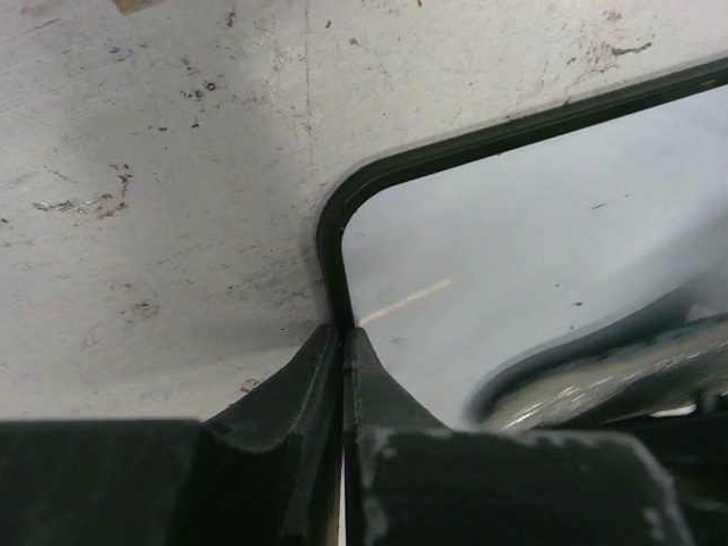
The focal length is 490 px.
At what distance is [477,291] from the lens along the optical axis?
16.0cm

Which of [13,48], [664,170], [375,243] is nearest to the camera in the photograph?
[13,48]

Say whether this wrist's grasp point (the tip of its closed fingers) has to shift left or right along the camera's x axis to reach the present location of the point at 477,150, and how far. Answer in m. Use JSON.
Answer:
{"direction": "right", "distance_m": 0.035}

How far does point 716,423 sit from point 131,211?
0.205 m

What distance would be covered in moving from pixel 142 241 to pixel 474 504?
0.100 metres

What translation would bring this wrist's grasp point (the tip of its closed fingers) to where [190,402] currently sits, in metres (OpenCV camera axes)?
(-0.046, 0.021, 0.000)

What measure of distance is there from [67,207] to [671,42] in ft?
0.496

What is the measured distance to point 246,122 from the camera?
0.102 meters

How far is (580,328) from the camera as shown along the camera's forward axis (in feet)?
0.646

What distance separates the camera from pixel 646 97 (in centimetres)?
13.4

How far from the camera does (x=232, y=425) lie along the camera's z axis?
74mm

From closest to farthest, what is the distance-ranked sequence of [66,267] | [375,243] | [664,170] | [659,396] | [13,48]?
[13,48]
[66,267]
[375,243]
[664,170]
[659,396]

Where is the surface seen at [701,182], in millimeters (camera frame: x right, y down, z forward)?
(114, -30, 166)

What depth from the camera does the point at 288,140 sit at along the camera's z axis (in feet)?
0.352

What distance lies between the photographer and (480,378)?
7.66 inches

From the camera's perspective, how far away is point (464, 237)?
142mm

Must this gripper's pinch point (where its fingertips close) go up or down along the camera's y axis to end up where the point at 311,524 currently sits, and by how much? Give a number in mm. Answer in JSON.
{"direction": "down", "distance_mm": 21}

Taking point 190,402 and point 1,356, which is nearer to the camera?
point 1,356

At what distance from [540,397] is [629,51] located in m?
0.127

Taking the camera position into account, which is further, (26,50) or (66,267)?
(66,267)

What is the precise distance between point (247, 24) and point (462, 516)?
90 mm

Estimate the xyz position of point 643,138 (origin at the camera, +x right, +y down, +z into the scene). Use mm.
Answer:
(81, -39, 143)

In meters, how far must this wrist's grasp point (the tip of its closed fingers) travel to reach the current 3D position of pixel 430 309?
0.030

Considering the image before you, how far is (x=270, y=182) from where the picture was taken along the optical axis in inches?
4.42

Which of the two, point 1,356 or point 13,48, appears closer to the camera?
point 13,48

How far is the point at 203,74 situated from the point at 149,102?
1.1 centimetres

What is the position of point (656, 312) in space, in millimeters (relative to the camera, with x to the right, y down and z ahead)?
(126, 17, 211)
